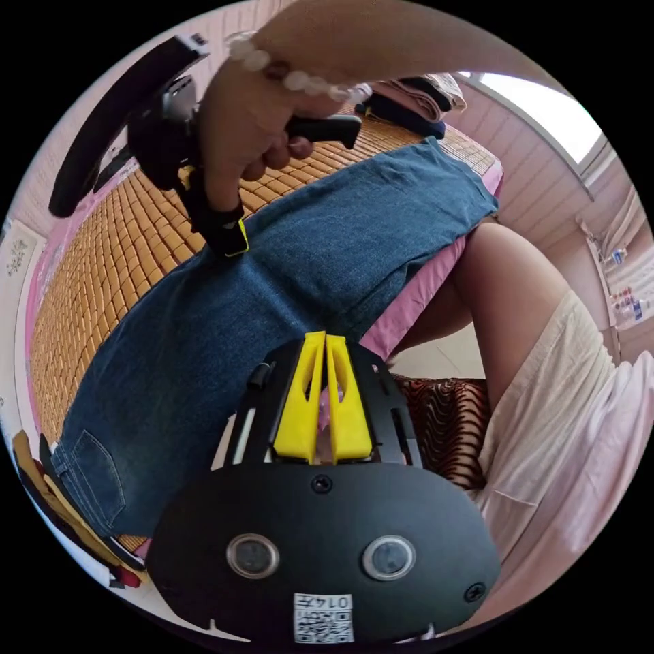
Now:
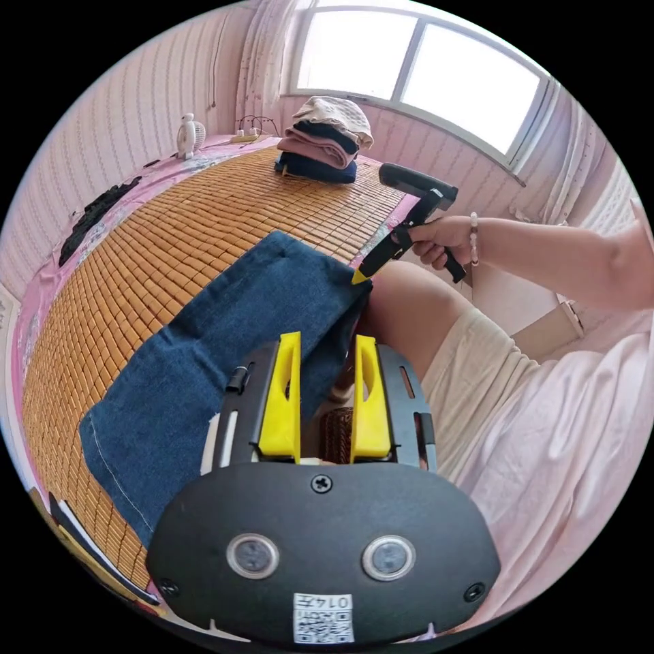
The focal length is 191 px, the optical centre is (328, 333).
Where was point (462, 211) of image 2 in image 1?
[531, 204]
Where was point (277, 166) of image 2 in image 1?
[359, 106]
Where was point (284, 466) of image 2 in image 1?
on the gripper
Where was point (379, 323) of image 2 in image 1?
[479, 281]
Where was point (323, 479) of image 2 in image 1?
on the gripper
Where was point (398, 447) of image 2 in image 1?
on the gripper
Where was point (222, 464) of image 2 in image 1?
on the gripper
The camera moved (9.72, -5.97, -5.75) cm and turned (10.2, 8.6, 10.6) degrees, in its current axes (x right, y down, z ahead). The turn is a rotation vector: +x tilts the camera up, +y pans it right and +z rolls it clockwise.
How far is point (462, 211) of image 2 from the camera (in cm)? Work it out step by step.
In image 1: (531, 204)
Lens distortion: too large to triangulate
Depth ≈ 118.9 cm
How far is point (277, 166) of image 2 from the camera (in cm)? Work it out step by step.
In image 1: (359, 106)
Lens distortion: too large to triangulate
Depth ≈ 55.2 cm
